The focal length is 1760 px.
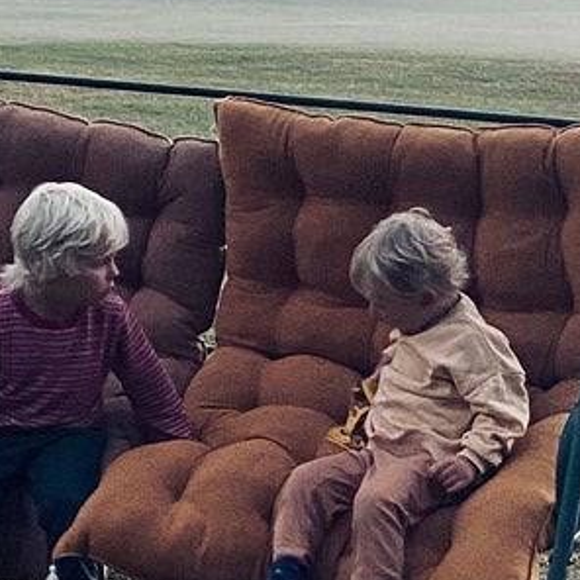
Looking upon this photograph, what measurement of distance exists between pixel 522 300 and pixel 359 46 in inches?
874

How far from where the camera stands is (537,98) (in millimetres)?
18584

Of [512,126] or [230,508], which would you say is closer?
[230,508]

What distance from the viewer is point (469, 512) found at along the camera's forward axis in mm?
3204

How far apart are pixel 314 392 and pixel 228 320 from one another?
0.32m

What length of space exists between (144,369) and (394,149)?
77 cm

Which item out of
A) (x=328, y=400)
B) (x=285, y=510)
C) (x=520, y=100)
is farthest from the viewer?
(x=520, y=100)

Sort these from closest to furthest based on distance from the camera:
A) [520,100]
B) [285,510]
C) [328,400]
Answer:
[285,510] < [328,400] < [520,100]

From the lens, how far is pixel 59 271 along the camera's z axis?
3.52m

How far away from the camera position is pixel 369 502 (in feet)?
10.5

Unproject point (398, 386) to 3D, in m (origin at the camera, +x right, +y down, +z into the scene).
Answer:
(0.22, 0.19, 3.50)

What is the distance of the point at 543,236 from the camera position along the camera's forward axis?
12.5 feet

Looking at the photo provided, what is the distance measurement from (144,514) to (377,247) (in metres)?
0.69

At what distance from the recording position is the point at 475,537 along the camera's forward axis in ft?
10.3

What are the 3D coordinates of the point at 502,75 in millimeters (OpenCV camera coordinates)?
(2505, -2531, 21020)

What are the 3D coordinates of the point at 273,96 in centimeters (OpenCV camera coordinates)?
(-4, -48, 437)

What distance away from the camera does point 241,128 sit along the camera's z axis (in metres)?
4.00

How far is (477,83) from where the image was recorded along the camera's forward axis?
1994 centimetres

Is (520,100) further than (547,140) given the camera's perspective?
Yes

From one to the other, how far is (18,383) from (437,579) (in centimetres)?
101

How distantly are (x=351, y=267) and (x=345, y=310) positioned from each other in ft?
1.63

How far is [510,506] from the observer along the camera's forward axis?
317 centimetres

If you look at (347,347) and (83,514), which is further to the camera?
(347,347)
